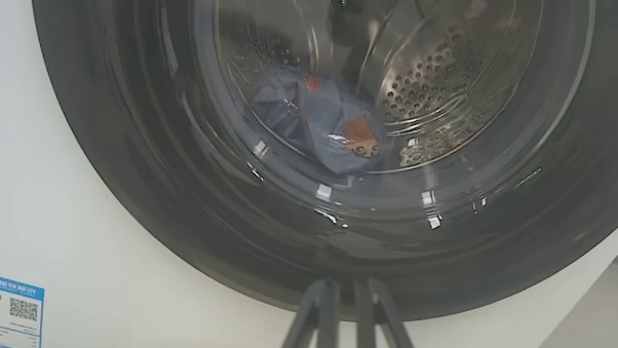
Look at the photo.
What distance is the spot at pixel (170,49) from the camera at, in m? 0.360
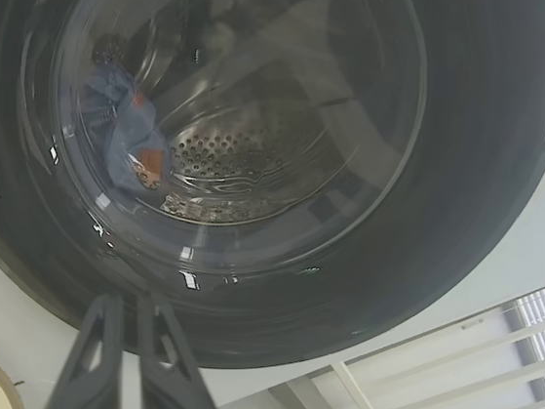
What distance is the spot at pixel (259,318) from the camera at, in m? 0.436
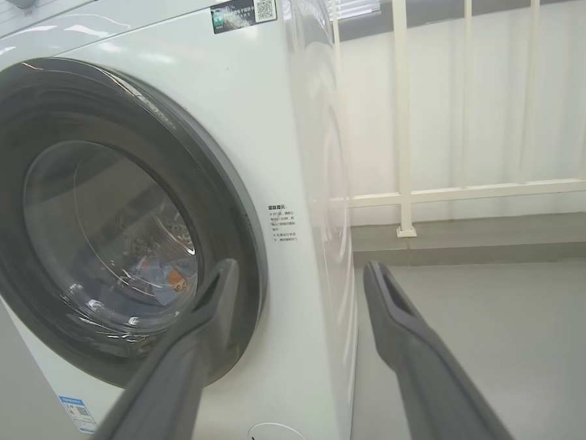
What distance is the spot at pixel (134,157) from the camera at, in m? 0.358
